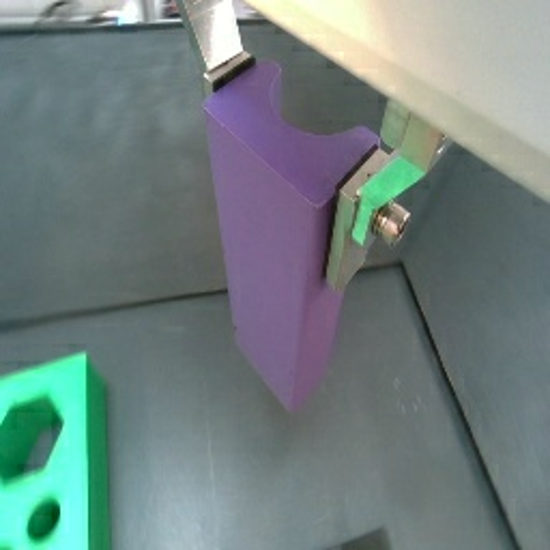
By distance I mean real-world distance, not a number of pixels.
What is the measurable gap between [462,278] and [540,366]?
9.2 cm

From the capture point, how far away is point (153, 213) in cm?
35.4

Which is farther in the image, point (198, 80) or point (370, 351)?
point (370, 351)

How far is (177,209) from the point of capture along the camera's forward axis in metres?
0.357

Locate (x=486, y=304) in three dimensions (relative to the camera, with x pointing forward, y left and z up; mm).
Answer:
(340, -223, -22)

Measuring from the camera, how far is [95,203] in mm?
342

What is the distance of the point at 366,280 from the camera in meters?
0.408

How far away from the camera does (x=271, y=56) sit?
0.349 metres

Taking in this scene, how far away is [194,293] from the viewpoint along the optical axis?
0.376 meters

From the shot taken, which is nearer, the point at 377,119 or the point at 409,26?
the point at 409,26

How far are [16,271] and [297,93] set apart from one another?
0.324 meters

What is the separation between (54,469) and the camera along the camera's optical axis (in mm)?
248

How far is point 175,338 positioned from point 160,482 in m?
0.108

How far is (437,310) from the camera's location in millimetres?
370

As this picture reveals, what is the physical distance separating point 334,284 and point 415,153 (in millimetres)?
51

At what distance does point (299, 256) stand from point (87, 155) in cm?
29.6

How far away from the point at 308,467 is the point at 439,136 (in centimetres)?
27.2

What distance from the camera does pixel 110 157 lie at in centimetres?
33.8

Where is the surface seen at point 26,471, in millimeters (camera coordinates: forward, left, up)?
(287, 209, -128)

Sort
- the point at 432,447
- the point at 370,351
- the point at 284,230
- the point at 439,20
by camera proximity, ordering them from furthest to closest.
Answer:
the point at 370,351 → the point at 432,447 → the point at 284,230 → the point at 439,20

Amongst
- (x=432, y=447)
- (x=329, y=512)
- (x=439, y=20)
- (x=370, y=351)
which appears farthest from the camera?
(x=370, y=351)

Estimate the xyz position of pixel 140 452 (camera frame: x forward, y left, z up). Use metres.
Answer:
(0.305, 0.117, -0.122)

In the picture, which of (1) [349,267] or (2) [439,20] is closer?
(2) [439,20]
